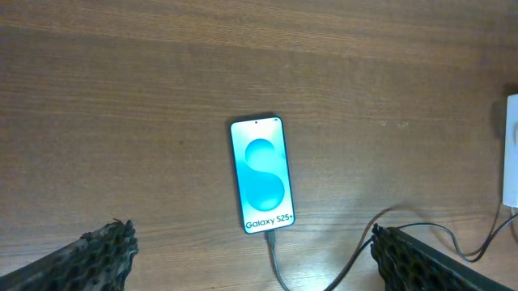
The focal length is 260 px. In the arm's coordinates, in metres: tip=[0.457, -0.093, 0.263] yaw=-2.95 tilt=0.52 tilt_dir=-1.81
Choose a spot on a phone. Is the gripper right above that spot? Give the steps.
Phone: at (256, 133)
Where the gripper would land: (211, 173)
Error right in the picture ≈ 0.059 m
Error up in the picture ≈ 0.055 m
Picture right, in the arm's axes = (cos(yaw), sin(yaw)) = (cos(-2.95), sin(-2.95)) = (-0.982, -0.190)
Picture up, in the arm's axes = (-sin(yaw), cos(yaw)) = (0.190, -0.982)
Move = error right * picture right + error up * picture up = 0.059 * (-0.982, -0.190) + 0.055 * (0.190, -0.982) = (-0.047, -0.065) m
Goal = tip + move = (0.457, -0.093) + (-0.047, -0.065) = (0.410, -0.158) m
Distance to move = sqrt((-0.047)^2 + (-0.065)^2) = 0.080 m
Lined up (within 0.02 m)? 0.080 >= 0.02, so no
